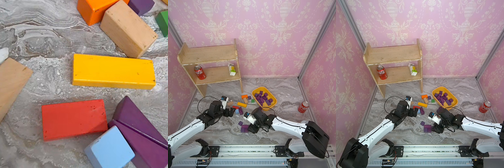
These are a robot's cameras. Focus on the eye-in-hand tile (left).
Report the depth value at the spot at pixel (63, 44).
9.8 in

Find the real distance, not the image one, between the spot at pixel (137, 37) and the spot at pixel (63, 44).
3.3 in

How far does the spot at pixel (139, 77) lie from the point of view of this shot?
9.1 in

